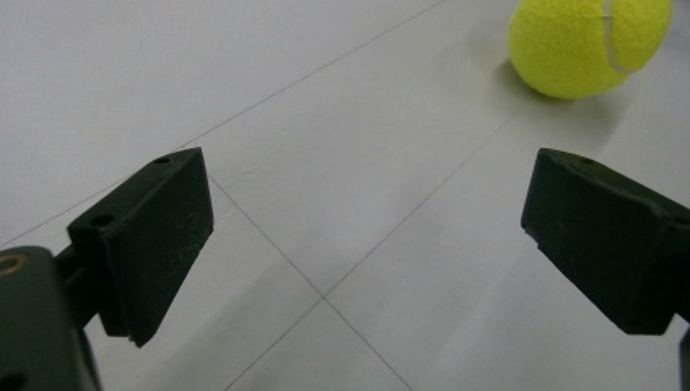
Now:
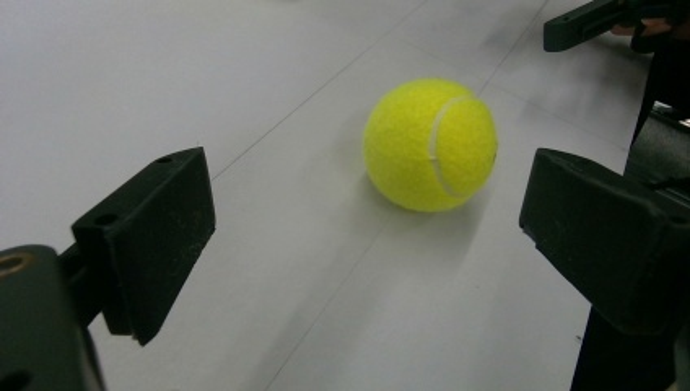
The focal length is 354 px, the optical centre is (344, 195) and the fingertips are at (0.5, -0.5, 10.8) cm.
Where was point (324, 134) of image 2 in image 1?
[458, 30]
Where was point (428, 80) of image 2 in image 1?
out of view
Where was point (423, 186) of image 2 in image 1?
[586, 50]
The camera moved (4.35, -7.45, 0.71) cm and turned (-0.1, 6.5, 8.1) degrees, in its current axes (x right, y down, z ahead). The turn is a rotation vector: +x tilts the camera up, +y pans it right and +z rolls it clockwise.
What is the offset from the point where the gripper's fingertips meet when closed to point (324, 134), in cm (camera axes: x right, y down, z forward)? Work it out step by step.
Match in image 1: (458, 30)
Lens distortion: small
With the camera's turn undone = (458, 30) rotated by (0.1, -6.5, -8.1) degrees = (392, 22)
Shift in y = 22 - 134 = -112 px
Pixels from centre = 22 - 195 = -173 px
Depth = (focal length * move down - pixels from centre * move ahead) / shift = (354 * (-7.45) - (-173) * 0.71) / (-112) = (-2637.3 - (-122.83)) / (-112) = -2514.47 / (-112) = 22.5 cm
Right of the camera = (x - centre x) * depth / focal length = (324 - 344) * 22.5 / 354 = -1.3 cm
Down from the camera = (y - centre y) * depth / focal length = (134 - 195) * 22.5 / 354 = -3.9 cm
From the fingertips = (right, down, depth) - fingertips = (-1.3, -3.9, 22.5) - (0.5, -0.5, 10.8) = (-1.8, -3.4, 11.7) cm
Between the fingers? no
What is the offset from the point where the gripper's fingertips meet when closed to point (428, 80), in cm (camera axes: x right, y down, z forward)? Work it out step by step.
Match in image 1: out of view, so can't triangulate
Estimated depth: about 16.8 cm
Right of the camera = (x - centre x) * depth / focal length = (428 - 344) * 16.8 / 354 = 4.0 cm
Down from the camera = (y - centre y) * depth / focal length = (80 - 195) * 16.8 / 354 = -5.5 cm
From the fingertips = (right, down, depth) - fingertips = (4.0, -5.5, 16.8) - (0.5, -0.5, 10.8) = (3.5, -5.0, 6.0) cm
Between the fingers? no
